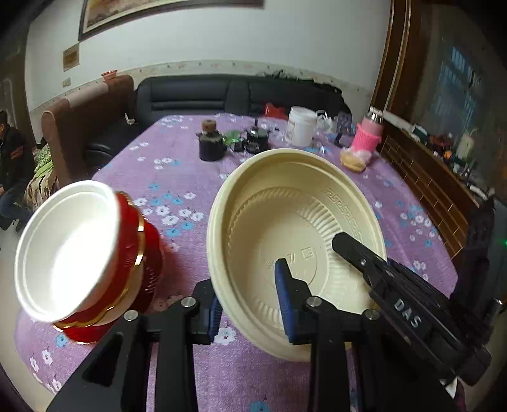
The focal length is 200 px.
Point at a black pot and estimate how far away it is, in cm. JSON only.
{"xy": [211, 144], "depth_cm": 41.1}
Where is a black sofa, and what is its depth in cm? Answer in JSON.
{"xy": [222, 95], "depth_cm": 127.9}
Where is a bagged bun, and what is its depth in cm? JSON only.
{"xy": [353, 160], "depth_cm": 49.2}
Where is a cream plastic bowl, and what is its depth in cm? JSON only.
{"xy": [295, 222], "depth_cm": 16.3}
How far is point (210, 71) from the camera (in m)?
1.328
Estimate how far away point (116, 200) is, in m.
0.135
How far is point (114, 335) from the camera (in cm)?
5.1
